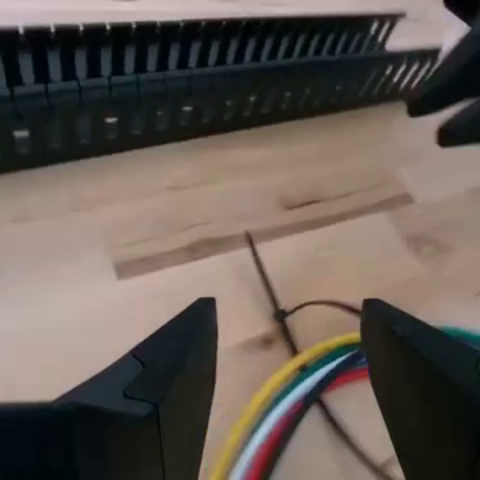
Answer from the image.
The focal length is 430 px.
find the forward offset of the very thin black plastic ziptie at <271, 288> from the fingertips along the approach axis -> Approx. 0.102 metres.
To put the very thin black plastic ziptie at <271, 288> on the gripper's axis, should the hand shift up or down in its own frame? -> Down.
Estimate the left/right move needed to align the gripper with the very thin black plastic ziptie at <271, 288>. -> 0.002 metres left.
